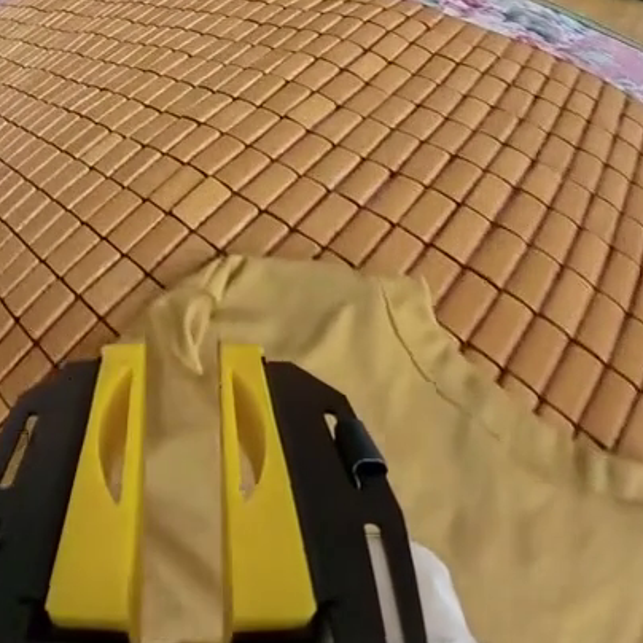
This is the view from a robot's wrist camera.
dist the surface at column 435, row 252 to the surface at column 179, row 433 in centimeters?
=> Roughly 17.6 cm.
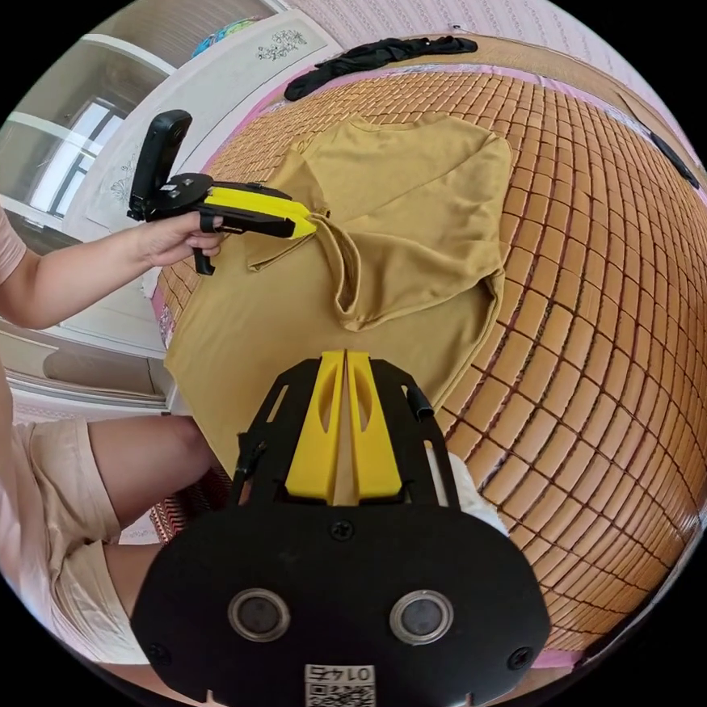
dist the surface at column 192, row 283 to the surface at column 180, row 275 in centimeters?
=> Roughly 11.7 cm.
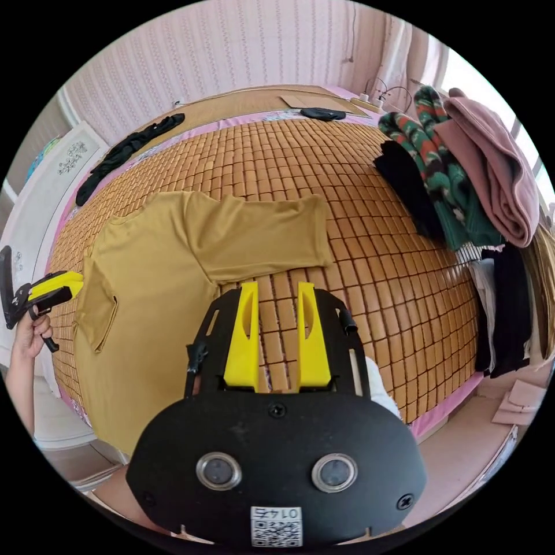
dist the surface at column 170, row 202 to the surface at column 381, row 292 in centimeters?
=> Roughly 44.3 cm.
